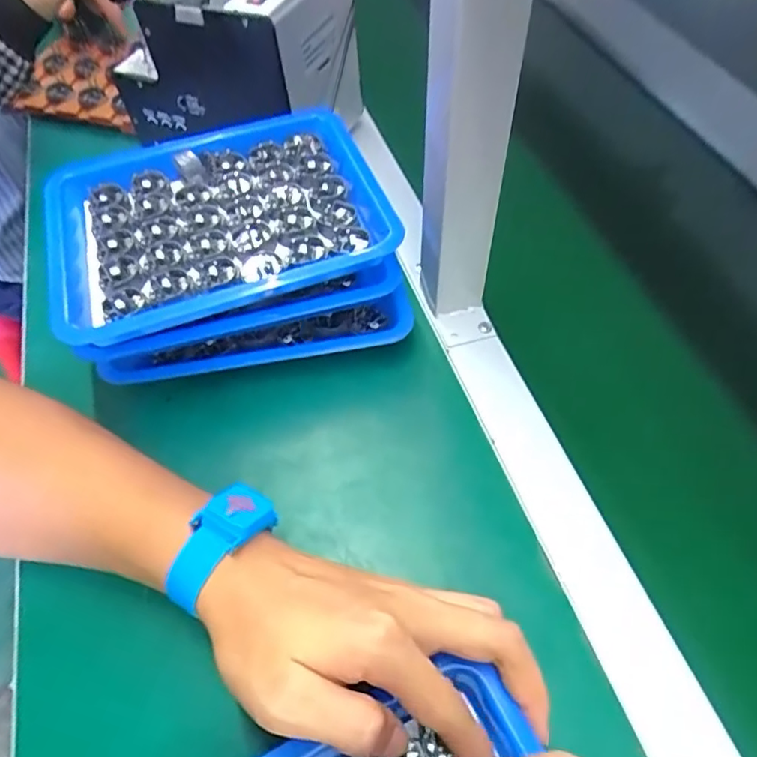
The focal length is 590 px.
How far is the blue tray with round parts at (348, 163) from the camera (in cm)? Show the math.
Endpoints: (47, 310), (401, 221)
Actual size ≈ 25.1 cm
Apparent size = √((401 - 47)² + (310 - 221)²) = 365 px
Distance from the camera = focal length × actual size / apparent size = 590 × 25.1 / 365 = 40.6 cm
